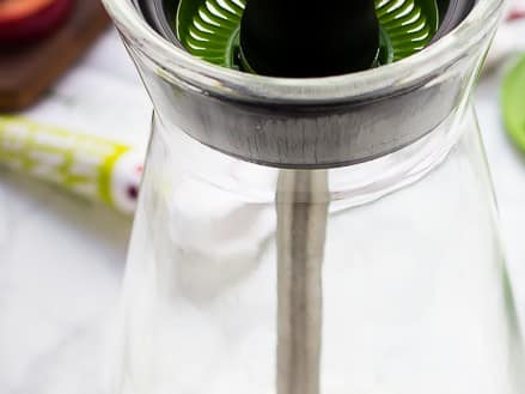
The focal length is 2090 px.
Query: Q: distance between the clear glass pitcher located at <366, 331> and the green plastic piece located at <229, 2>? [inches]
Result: 5.7 in
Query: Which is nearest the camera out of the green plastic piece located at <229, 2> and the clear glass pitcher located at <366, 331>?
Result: The green plastic piece
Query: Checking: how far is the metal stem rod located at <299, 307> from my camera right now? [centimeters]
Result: 56.4 cm
